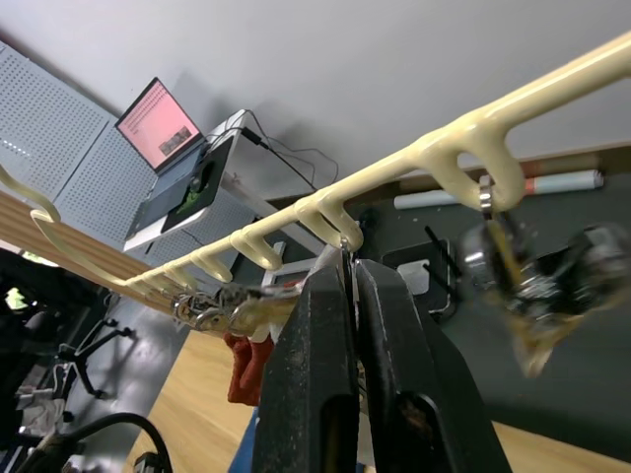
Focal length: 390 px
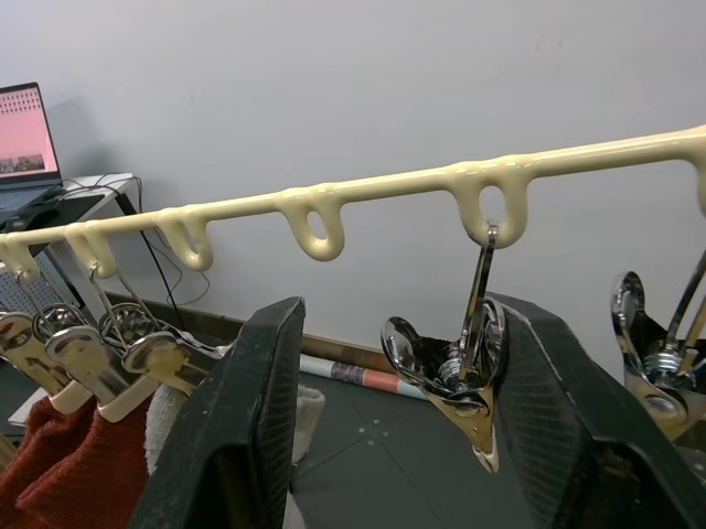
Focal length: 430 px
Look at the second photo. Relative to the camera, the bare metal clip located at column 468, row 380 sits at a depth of 4 inches.
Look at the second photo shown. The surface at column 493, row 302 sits 4 inches from the camera.
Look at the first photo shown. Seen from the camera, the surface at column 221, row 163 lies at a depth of 41 inches.
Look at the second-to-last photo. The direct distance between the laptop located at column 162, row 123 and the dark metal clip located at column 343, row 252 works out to 52 inches.
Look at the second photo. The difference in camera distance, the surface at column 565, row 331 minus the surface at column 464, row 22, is -24 inches.
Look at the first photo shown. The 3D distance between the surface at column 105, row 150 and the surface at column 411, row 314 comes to 70 inches.
